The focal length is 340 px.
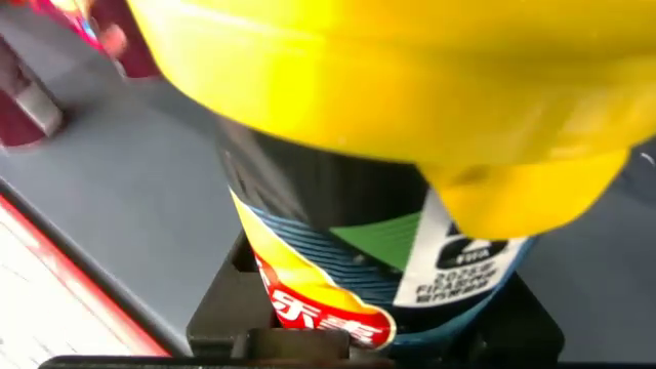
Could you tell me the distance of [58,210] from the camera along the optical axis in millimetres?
280

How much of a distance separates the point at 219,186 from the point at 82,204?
11.4 cm

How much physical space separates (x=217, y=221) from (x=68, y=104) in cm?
23.4

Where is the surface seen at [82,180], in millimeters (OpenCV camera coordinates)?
(-218, -6, 298)

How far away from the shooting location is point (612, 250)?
25.6cm

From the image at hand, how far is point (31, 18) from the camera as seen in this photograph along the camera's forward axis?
0.46 meters

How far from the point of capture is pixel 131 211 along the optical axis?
0.28 meters

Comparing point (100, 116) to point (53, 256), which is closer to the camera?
point (53, 256)

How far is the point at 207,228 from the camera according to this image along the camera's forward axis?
0.886 feet

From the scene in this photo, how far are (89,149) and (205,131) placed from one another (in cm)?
10.8

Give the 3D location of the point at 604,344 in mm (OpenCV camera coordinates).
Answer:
(176, 100, 218)

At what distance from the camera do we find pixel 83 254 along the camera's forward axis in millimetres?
257

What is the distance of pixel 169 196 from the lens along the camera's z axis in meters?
0.29

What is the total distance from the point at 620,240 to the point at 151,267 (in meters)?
0.36

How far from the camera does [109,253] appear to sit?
0.26m

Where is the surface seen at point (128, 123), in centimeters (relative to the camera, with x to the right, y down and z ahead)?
(-20.1, -6.5, 33.8)

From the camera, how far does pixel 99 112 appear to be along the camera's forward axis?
347 millimetres

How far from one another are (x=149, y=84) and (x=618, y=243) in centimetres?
46.1

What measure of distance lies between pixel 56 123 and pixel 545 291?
1.446 ft

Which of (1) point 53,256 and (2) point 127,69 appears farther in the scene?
(2) point 127,69

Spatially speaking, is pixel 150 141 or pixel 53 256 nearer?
pixel 53 256
